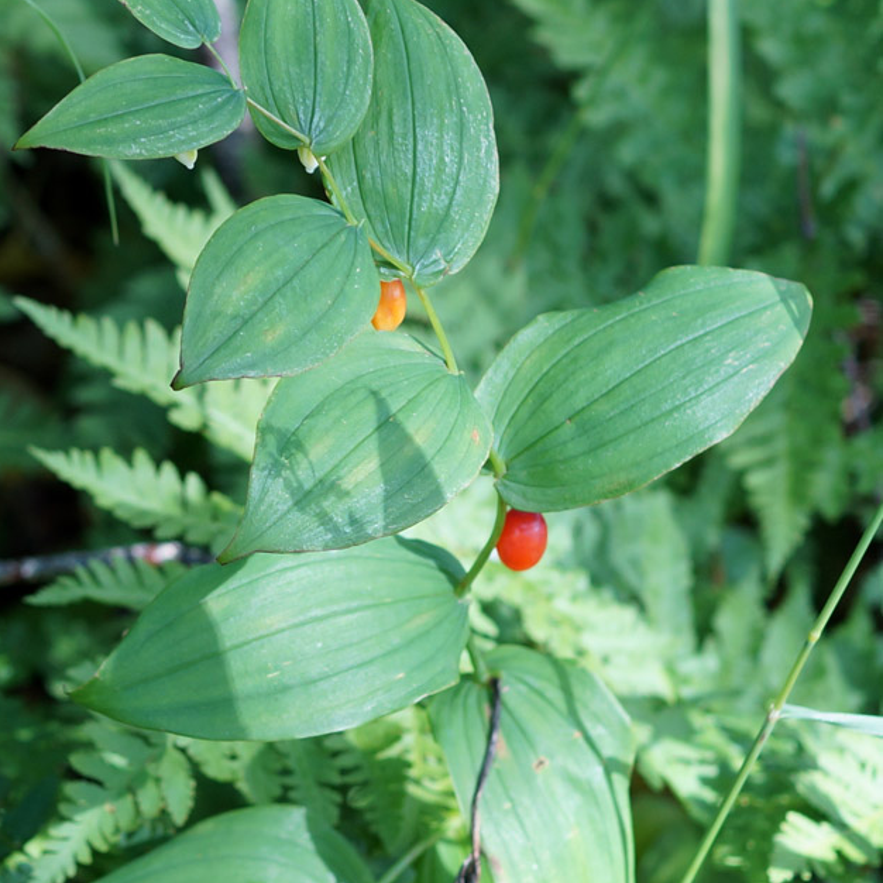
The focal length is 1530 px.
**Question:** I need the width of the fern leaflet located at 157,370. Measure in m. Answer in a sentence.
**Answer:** For the fern leaflet located at 157,370, the width is 0.017 m.

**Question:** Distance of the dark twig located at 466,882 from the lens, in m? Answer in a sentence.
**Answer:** The camera is separated from the dark twig located at 466,882 by 0.276 m.

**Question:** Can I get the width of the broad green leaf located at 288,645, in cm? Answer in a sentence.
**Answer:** The true width of the broad green leaf located at 288,645 is 3.1 cm.

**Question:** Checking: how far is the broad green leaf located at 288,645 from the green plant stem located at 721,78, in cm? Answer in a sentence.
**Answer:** The green plant stem located at 721,78 lies at a distance from the broad green leaf located at 288,645 of about 21.5 cm.

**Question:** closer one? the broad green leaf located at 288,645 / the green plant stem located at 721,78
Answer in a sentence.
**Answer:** Between the broad green leaf located at 288,645 and the green plant stem located at 721,78, the one more in the foreground is the broad green leaf.

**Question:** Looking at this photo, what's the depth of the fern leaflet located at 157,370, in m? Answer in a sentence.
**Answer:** The fern leaflet located at 157,370 sits 0.367 m from the camera.

